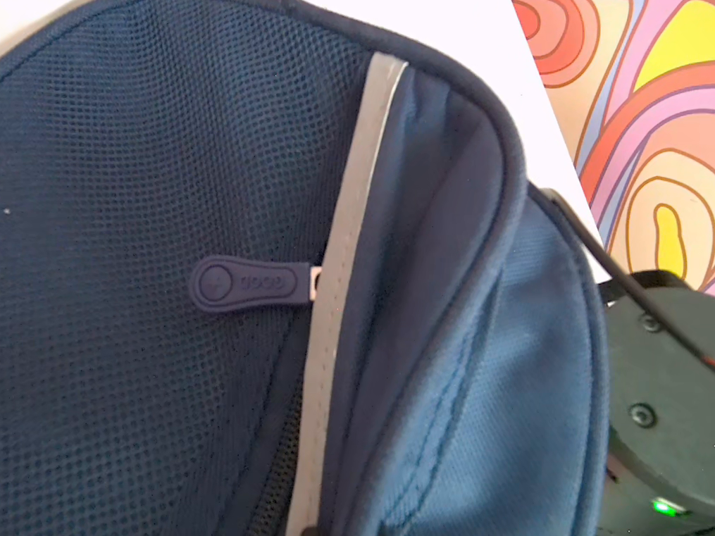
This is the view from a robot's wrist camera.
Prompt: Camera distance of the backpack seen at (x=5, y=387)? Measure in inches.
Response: Approximately 4.3in.

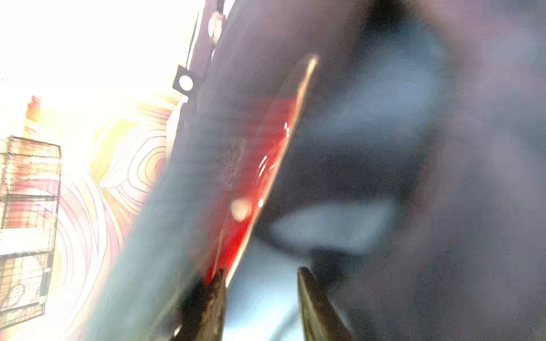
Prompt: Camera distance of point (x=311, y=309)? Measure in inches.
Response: Approximately 3.0in.

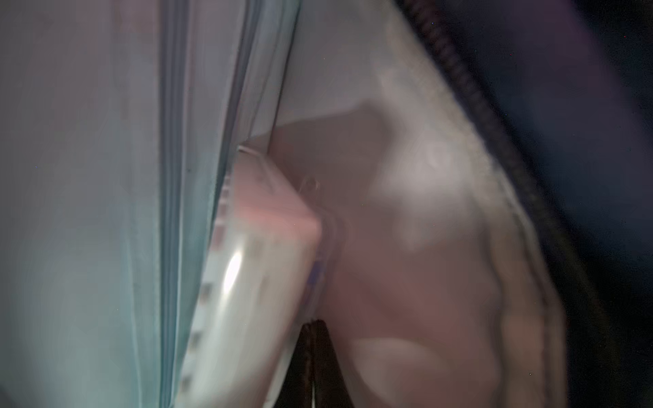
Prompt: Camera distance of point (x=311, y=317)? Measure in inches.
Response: Approximately 4.1in.

